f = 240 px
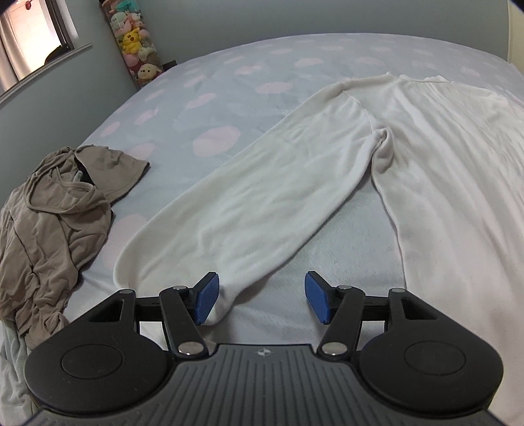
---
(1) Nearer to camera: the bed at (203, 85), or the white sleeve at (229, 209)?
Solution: The white sleeve
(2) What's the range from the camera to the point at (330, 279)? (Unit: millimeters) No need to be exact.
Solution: 162 mm
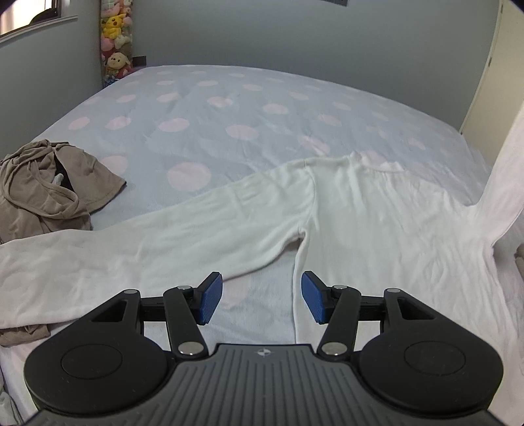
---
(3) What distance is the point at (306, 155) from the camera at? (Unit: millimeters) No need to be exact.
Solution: 454 mm
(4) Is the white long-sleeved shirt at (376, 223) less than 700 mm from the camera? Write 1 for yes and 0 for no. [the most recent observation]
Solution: 1
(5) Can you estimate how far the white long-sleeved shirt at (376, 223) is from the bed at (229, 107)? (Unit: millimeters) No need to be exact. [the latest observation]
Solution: 441 mm
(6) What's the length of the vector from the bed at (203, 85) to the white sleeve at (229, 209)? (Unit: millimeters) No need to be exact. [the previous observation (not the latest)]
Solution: 438 mm
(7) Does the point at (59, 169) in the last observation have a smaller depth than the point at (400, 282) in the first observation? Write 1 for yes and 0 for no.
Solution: 0
